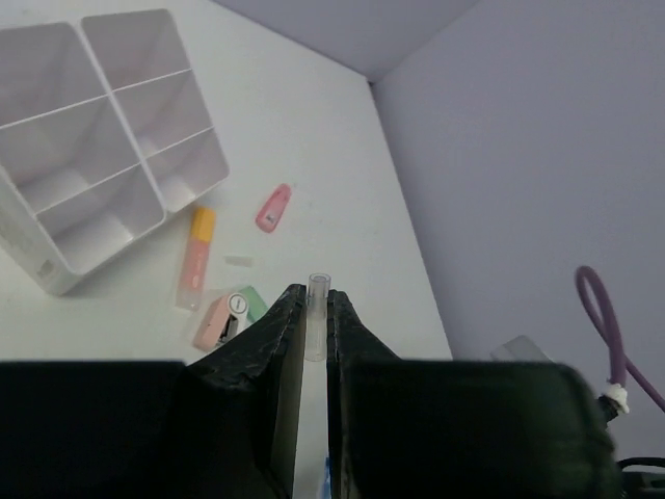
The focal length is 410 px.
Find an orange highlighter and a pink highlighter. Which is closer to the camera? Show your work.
Orange highlighter: at (190, 286), depth ≈ 41.5 cm
Pink highlighter: at (268, 217), depth ≈ 52.3 cm
Depths: 41.5 < 52.3
Answer: orange highlighter
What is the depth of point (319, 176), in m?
0.647
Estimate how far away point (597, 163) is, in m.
0.618
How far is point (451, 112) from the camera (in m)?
0.785
